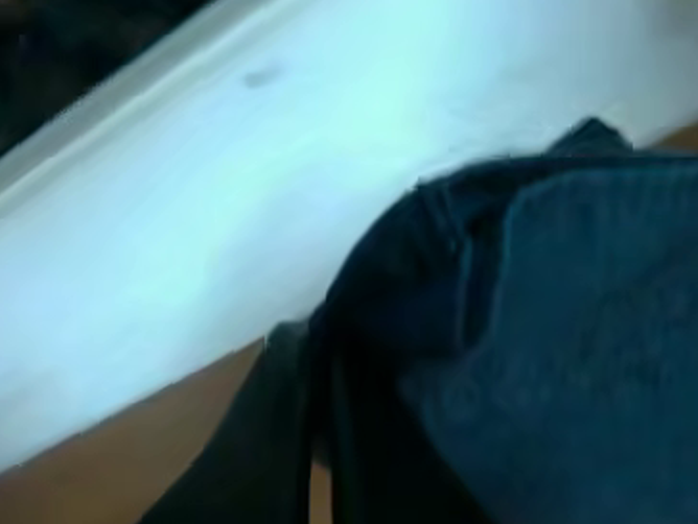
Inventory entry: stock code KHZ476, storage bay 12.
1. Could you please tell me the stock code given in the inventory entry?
KHZ476
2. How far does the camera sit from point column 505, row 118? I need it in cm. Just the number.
65.1
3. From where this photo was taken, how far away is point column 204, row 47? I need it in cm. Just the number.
51.9
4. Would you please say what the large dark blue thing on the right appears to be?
It appears to be a piece of cloth or clothing with a seam.
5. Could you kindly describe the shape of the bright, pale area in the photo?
It is a broad band with roughly straight edges, slanting across the photo.
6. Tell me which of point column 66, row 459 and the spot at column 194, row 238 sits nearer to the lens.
spot at column 194, row 238
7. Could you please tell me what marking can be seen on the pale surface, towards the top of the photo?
A small grey smudge
